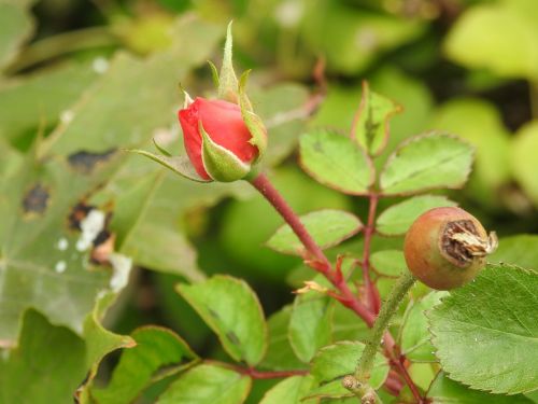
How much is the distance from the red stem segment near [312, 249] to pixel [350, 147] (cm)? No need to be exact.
approximately 5cm

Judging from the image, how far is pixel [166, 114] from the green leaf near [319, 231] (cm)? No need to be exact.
approximately 17cm

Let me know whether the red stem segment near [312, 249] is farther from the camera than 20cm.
yes

